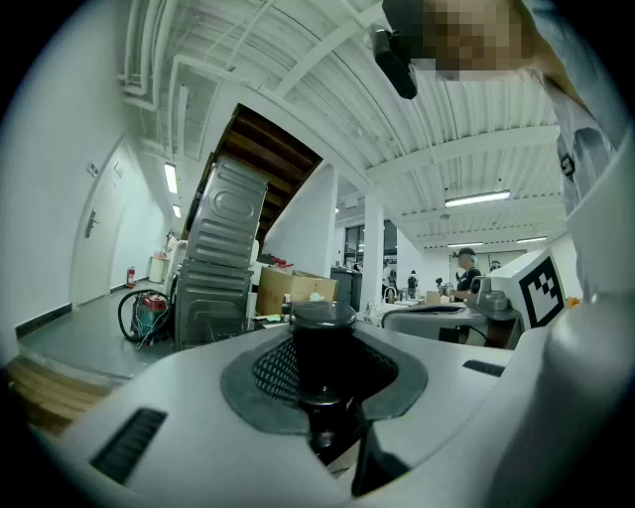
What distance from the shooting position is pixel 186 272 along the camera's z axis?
799mm

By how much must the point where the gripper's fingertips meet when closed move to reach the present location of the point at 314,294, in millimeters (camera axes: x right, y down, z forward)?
(-44, 295, 1051)

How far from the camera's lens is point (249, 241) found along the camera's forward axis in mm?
1138

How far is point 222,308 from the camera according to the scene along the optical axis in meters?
0.95

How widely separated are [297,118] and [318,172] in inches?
39.30

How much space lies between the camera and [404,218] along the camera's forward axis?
3476 millimetres

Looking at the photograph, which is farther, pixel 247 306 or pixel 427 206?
pixel 427 206

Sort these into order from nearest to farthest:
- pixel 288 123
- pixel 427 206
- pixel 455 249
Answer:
1. pixel 288 123
2. pixel 427 206
3. pixel 455 249

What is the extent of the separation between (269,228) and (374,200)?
1939mm

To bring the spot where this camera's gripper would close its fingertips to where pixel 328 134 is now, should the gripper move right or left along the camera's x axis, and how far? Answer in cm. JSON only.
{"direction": "right", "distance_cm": 11.6}

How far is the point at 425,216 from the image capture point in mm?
3114

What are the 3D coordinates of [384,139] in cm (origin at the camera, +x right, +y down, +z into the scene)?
(85.9, -145.3, 158.9)

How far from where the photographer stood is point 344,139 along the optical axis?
1.70 meters

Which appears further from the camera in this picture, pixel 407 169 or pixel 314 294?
pixel 407 169

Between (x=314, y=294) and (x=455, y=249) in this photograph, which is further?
(x=455, y=249)

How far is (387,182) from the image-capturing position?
241.6cm

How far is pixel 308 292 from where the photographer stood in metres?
1.20

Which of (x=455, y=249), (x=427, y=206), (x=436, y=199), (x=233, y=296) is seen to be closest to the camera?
(x=233, y=296)

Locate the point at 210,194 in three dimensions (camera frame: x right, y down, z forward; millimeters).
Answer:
(-790, -409, 920)

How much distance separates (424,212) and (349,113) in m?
2.90

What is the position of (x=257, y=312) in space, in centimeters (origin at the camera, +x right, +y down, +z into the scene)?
(-61.8, 62.4, 138.7)

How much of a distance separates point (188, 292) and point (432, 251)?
21.863 ft

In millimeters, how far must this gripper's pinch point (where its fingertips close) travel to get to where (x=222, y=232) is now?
1148

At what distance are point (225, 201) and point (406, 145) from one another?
2234 millimetres

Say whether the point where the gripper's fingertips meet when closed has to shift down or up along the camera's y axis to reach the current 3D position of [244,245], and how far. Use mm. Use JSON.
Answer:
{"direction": "up", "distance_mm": 93}

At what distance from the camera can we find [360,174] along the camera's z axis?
2.02 meters

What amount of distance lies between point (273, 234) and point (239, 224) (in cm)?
177.4
